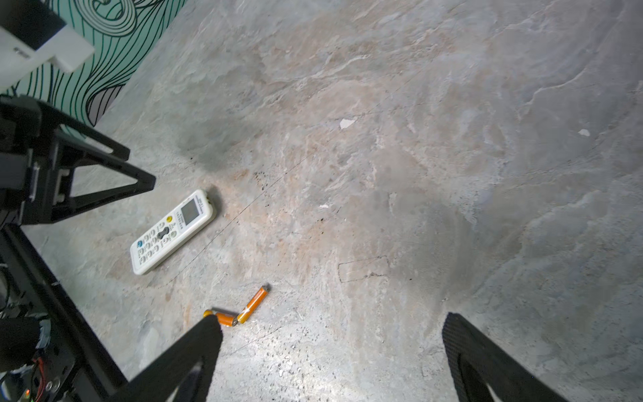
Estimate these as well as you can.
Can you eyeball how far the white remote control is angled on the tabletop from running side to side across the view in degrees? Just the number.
33
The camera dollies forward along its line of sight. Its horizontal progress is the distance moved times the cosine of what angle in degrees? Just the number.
63
